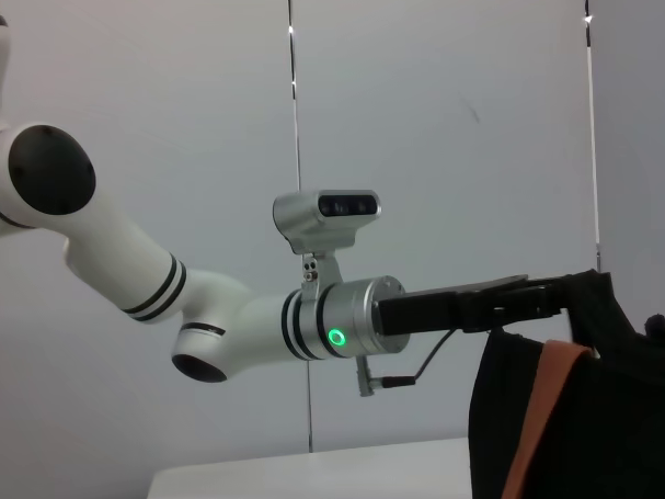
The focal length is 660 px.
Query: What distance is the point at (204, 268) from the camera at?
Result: 782 millimetres
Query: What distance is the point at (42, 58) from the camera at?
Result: 740 millimetres
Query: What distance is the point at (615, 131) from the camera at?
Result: 835 millimetres
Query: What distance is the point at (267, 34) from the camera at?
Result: 786 millimetres
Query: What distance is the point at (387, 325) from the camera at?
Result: 456 millimetres
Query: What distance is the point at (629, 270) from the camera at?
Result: 825 millimetres
